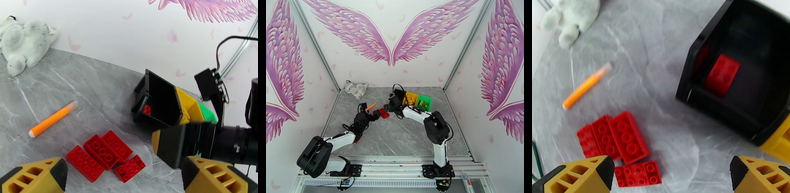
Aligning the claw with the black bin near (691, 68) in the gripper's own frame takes 19 mm to the right and 43 mm up.
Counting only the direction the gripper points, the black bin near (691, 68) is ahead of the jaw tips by 80 mm.
